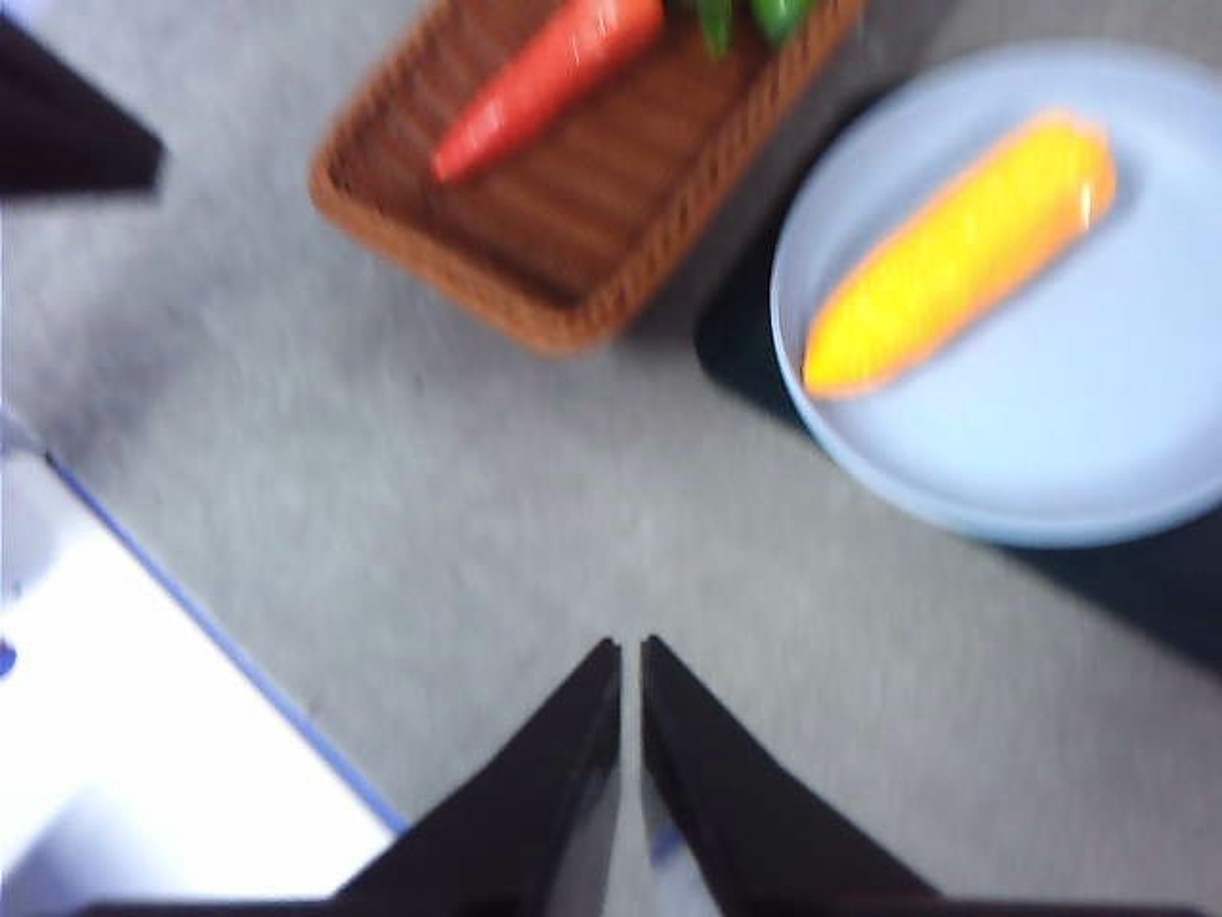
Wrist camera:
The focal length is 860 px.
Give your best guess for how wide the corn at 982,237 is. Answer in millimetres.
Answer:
Close to 45 mm.
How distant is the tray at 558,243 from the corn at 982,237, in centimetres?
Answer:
Roughly 19.9 cm.
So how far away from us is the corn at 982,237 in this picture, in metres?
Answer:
0.318 m or so.
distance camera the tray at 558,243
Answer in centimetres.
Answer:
Estimated at 42.6 cm.
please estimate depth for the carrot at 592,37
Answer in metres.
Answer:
Somewhere near 0.414 m.
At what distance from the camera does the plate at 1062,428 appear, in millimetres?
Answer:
About 328 mm.
